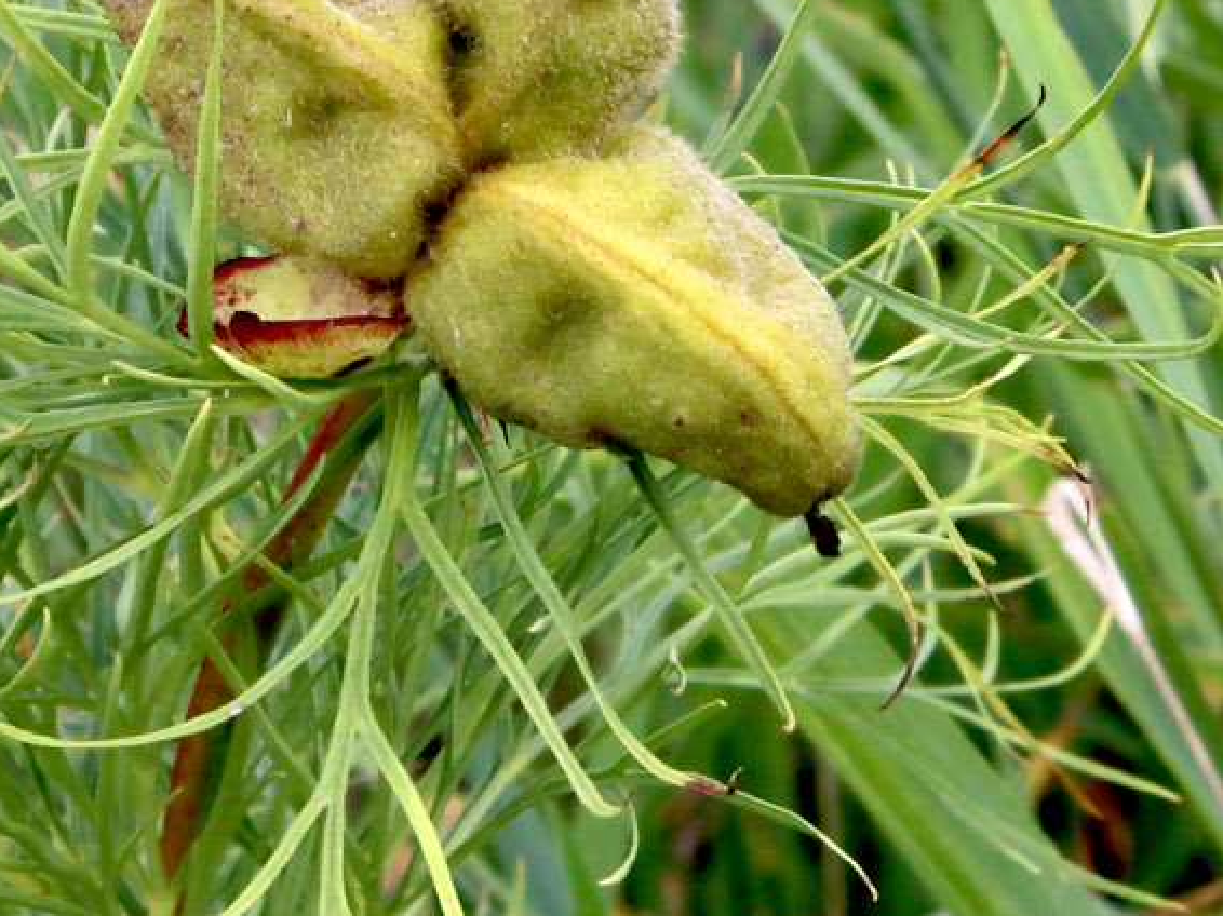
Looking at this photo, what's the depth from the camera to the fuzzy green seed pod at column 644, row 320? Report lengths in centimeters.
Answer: 23 centimeters, roughly.
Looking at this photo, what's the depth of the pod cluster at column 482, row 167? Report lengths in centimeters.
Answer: 24 centimeters, roughly.
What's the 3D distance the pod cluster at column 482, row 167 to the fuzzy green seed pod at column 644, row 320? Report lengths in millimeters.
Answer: Best guess: 14 millimeters.
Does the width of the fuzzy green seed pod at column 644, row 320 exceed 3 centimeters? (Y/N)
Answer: N.
